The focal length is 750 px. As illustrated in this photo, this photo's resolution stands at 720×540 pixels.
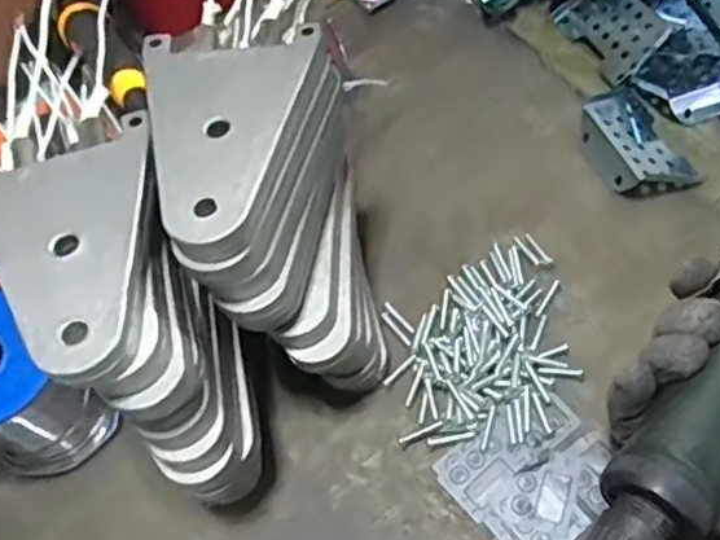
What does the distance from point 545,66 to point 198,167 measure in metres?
0.252

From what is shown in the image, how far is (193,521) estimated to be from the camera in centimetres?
34.7

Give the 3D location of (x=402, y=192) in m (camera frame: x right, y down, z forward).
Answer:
(0.025, -0.042, 0.422)

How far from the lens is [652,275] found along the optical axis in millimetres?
366

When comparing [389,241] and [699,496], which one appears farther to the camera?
[389,241]

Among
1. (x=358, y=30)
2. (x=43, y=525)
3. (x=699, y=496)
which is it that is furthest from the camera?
(x=358, y=30)

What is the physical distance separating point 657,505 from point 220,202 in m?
0.185

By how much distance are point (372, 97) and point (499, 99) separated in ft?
0.248

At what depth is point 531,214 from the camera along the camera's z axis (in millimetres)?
397

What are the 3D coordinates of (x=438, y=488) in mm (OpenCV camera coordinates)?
(36, 100, 330)

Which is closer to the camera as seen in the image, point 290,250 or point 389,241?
point 290,250

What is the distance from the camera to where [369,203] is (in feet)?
1.389

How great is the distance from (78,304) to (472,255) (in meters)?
0.196

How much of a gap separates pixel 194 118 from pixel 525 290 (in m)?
0.172

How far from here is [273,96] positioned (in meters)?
0.299

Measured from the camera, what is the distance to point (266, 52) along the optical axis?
0.313 m

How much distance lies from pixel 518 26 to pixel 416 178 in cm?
12.8

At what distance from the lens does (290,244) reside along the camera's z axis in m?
0.299

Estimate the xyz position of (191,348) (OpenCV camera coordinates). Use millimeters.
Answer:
(-59, 30, 284)

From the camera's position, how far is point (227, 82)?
1.009ft

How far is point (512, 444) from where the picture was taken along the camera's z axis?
33.1 centimetres

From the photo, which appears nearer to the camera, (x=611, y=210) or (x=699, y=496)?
(x=699, y=496)

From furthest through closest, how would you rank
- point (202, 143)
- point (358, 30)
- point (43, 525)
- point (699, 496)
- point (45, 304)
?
point (358, 30), point (43, 525), point (202, 143), point (45, 304), point (699, 496)
